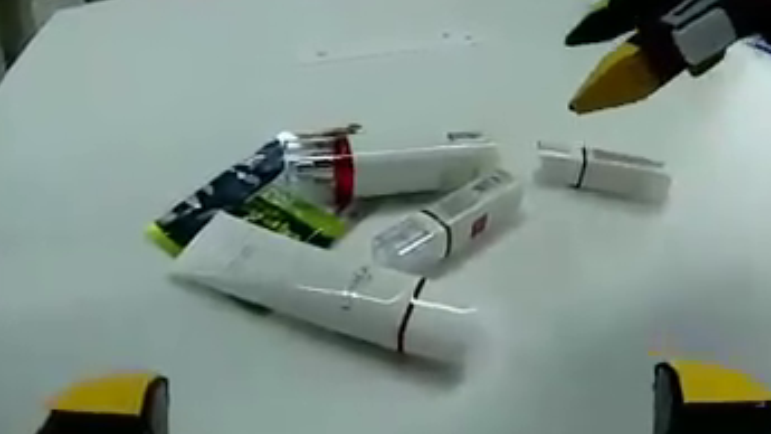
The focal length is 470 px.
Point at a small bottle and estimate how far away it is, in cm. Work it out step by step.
Pixel: (349, 164)
Endpoints: (289, 177), (494, 144)
Span in the image = sqrt((494 - 289)^2 + (177 - 144)^2) = 208 px
True span ≈ 15.7 cm
Depth = focal length * true span / span in the image = 470 * 15.7 / 208 = 35.5 cm
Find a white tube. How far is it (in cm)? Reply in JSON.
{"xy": [356, 298], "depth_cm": 24.1}
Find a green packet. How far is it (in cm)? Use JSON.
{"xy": [246, 193], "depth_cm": 34.2}
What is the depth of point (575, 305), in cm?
27.7
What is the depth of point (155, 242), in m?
0.29
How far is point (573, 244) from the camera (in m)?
0.33
